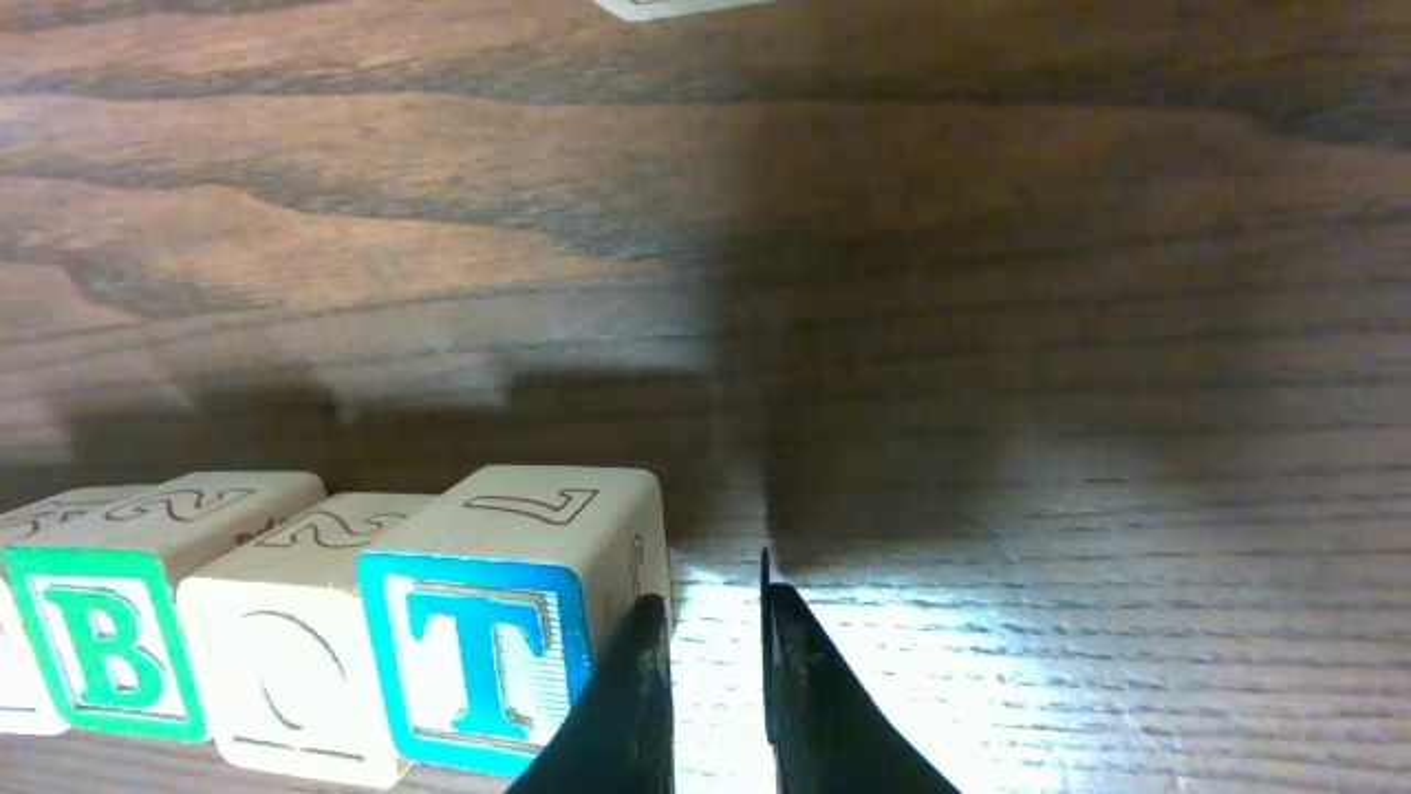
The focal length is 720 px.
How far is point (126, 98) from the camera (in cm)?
11.4
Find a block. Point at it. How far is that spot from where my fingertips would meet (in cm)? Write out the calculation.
Where the fingertips would meet: pixel (697, 656), depth ~ 9.5 cm
Block: pixel (508, 576), depth ~ 8.0 cm
Ahead = object depth - fingertip depth = 8.0 - 9.5 = -1.5 cm
Right of the fingertips ~ -2.1 cm
Down from the fingertips ~ -1.4 cm
Straight-line distance = sqrt(ahead**2 + right**2 + down**2) = sqrt((-1.5)**2 + (-2.1)**2 + (-1.4)**2) = 2.9 cm
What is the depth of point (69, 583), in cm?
9.9
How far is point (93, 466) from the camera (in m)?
0.136
